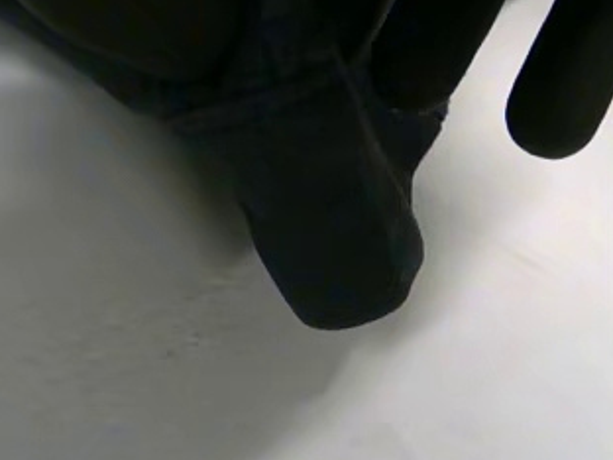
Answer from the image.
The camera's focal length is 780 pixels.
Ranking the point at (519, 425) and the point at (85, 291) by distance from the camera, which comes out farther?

the point at (519, 425)

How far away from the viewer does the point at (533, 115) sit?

approximately 0.123 m

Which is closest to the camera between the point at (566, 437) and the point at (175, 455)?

the point at (175, 455)

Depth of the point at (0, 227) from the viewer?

approximately 0.120 m

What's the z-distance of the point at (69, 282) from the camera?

approximately 0.122 m

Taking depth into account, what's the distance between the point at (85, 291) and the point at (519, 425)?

approximately 0.090 m

